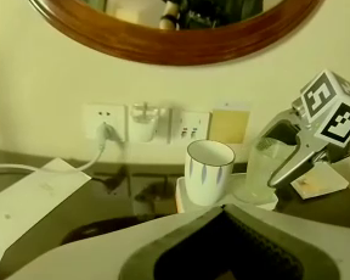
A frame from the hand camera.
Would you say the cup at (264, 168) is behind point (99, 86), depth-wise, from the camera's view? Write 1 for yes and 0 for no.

0

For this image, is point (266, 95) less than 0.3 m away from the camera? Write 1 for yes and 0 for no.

0

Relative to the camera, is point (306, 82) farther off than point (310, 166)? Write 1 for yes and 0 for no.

1

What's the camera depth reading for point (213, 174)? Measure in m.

0.264

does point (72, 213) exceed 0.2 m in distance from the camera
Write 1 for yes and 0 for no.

1

